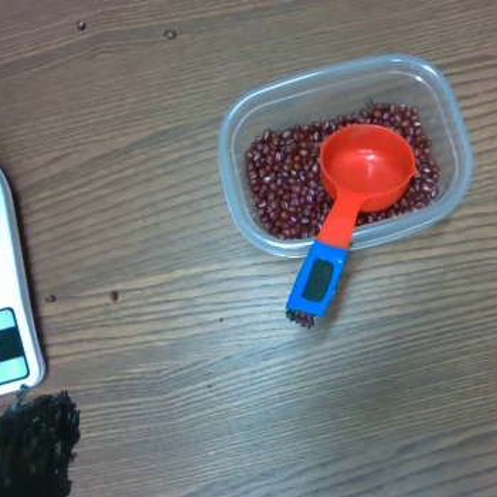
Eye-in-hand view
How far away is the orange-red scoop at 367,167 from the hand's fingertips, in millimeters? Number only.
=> 265
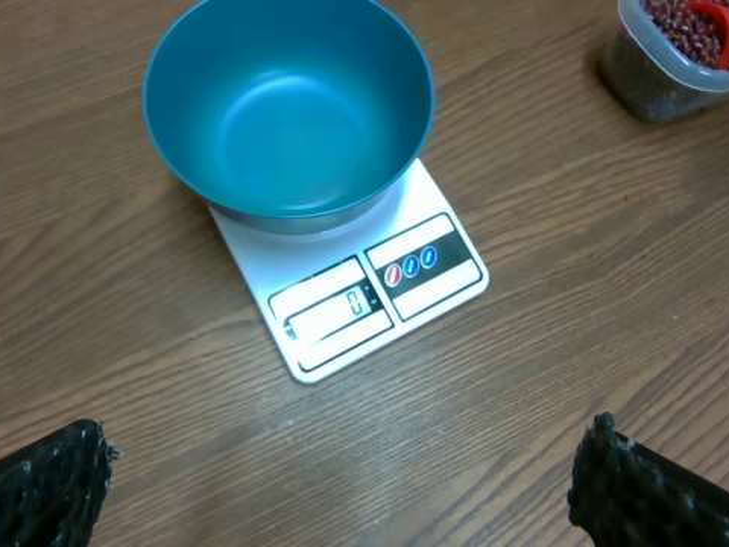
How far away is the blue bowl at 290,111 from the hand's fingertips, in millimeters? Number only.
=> 298
